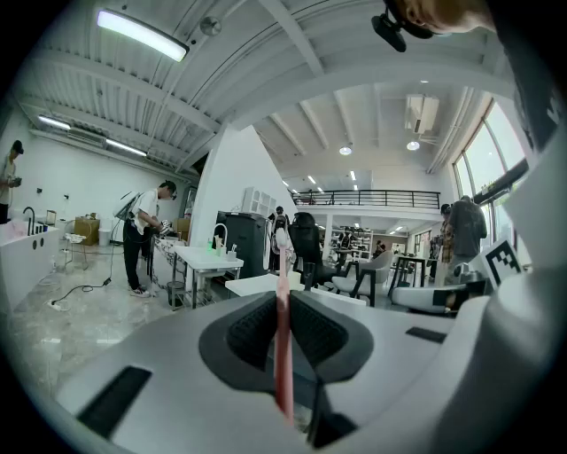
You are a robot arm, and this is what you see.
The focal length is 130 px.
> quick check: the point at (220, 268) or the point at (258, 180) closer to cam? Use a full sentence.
Comparing the point at (220, 268) with the point at (258, 180), the nearer to the camera is the point at (220, 268).
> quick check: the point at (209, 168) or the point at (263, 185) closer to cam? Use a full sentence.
Comparing the point at (209, 168) with the point at (263, 185), the nearer to the camera is the point at (209, 168).
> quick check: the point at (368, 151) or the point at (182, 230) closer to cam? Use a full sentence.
Comparing the point at (368, 151) with the point at (182, 230), the nearer to the camera is the point at (182, 230).
